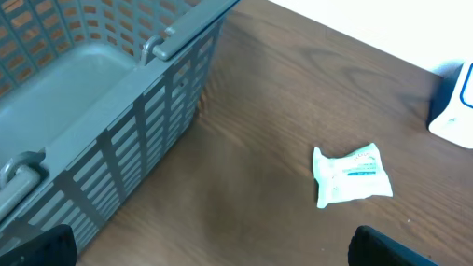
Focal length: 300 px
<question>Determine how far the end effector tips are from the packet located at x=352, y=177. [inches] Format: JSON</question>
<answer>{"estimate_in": 15.5}</answer>
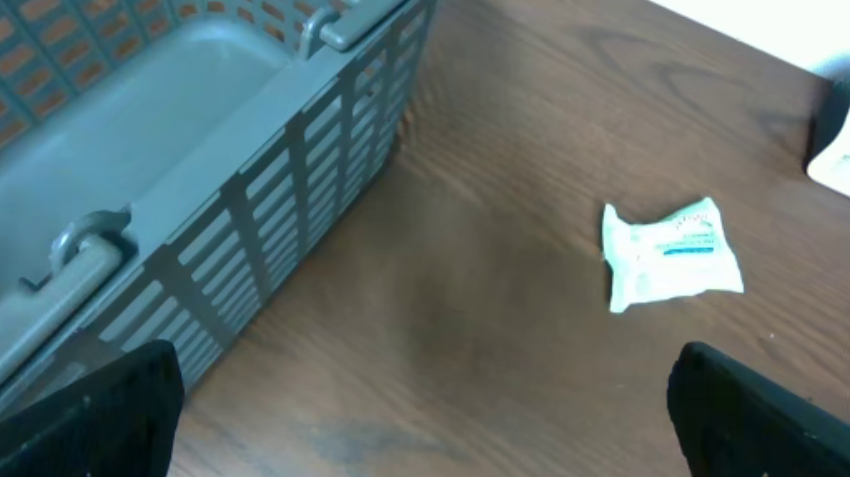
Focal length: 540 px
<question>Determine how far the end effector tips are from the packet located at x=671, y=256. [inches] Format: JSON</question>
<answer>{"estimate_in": 15.5}</answer>
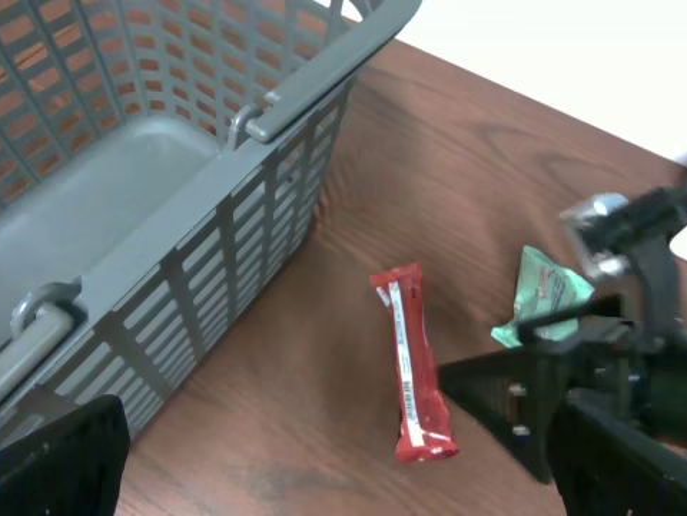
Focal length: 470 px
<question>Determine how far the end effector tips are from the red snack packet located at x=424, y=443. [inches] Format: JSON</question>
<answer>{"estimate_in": 12.3}</answer>
